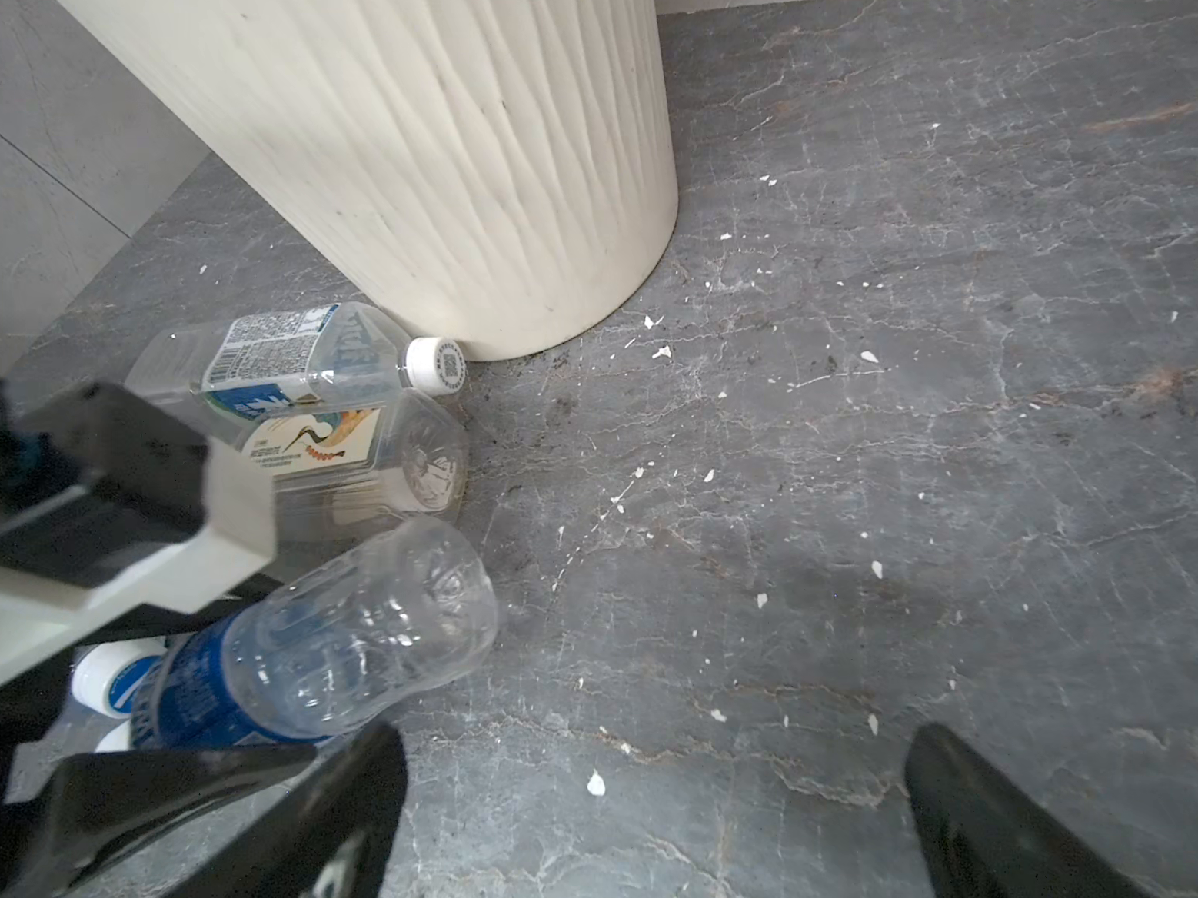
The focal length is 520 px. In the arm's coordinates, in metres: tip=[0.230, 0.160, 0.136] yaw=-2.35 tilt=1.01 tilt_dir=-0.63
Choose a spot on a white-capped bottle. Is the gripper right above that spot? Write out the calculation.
White-capped bottle: at (304, 352)
Going straight down, the gripper lands at: (725, 757)
Gap right in the image ≈ -0.200 m
Gap up in the image ≈ 0.174 m
Image right, in the arm's axes = (cos(yaw), sin(yaw)) = (cos(-2.35), sin(-2.35)) = (-0.703, -0.711)
Image up, in the arm's axes = (-sin(yaw), cos(yaw)) = (0.711, -0.703)
Move = gap right · image right + gap up · image up = -0.200 · (-0.703, -0.711) + 0.174 · (0.711, -0.703) = (0.264, 0.020) m
New position = tip + move = (0.230, 0.160) + (0.264, 0.020) = (0.494, 0.180) m
Distance to move = √(0.264² + 0.020²) = 0.265 m
Lined up (within 0.02 m)? 0.265 ≥ 0.02, so no
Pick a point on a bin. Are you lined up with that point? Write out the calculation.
Bin: at (431, 148)
Going straight down, the gripper lands at: (725, 757)
Gap right in the image ≈ -0.089 m
Gap up in the image ≈ 0.196 m
Image right, in the arm's axes = (cos(yaw), sin(yaw)) = (cos(-2.35), sin(-2.35)) = (-0.703, -0.711)
Image up, in the arm's axes = (-sin(yaw), cos(yaw)) = (0.711, -0.703)
Move = gap right · image right + gap up · image up = -0.089 · (-0.703, -0.711) + 0.196 · (0.711, -0.703) = (0.202, -0.075) m
New position = tip + move = (0.230, 0.160) + (0.202, -0.075) = (0.432, 0.085) m
Distance to move = √(0.202² + (-0.075)²) = 0.215 m
Lined up (within 0.02 m)? 0.215 ≥ 0.02, so no
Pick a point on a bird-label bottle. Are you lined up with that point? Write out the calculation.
Bird-label bottle: at (353, 460)
Going straight down, the gripper lands at: (725, 757)
Gap right in the image ≈ -0.153 m
Gap up in the image ≈ 0.111 m
Image right, in the arm's axes = (cos(yaw), sin(yaw)) = (cos(-2.35), sin(-2.35)) = (-0.703, -0.711)
Image up, in the arm's axes = (-sin(yaw), cos(yaw)) = (0.711, -0.703)
Move = gap right · image right + gap up · image up = -0.153 · (-0.703, -0.711) + 0.111 · (0.711, -0.703) = (0.186, 0.031) m
New position = tip + move = (0.230, 0.160) + (0.186, 0.031) = (0.416, 0.191) m
Distance to move = √(0.186² + 0.031²) = 0.189 m
Lined up (within 0.02 m)? 0.189 ≥ 0.02, so no
